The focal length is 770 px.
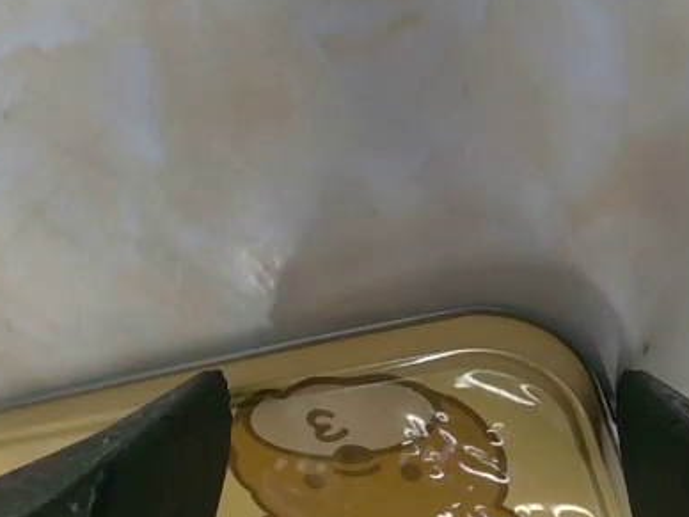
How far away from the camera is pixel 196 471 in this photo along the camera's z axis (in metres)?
0.127

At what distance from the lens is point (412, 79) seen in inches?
5.10

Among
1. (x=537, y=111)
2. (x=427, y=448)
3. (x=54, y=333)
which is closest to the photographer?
(x=537, y=111)

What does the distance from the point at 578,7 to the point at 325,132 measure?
0.048 metres

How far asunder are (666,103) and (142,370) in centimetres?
12.4

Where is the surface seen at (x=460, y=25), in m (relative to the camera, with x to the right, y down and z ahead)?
(0.019, -0.037, 0.123)

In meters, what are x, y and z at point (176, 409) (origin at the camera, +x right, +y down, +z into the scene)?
(-0.025, 0.023, 0.121)

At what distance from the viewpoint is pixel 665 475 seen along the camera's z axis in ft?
0.365

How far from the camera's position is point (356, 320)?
155mm

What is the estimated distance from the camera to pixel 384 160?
0.138 meters

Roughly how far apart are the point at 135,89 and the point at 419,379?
75 millimetres

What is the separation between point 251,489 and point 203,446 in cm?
3.3

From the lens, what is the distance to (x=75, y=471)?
0.096 m

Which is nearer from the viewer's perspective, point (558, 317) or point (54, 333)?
point (558, 317)

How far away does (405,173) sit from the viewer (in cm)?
13.7

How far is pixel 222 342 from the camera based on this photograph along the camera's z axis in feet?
0.550

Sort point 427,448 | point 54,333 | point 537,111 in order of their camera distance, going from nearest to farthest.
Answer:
point 537,111, point 427,448, point 54,333

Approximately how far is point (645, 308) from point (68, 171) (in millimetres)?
115

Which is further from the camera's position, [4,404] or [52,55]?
[4,404]

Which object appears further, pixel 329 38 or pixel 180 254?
pixel 180 254

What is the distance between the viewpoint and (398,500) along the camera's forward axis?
5.92 inches

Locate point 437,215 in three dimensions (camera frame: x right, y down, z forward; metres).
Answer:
(0.017, -0.008, 0.139)

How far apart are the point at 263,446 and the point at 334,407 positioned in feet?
0.060
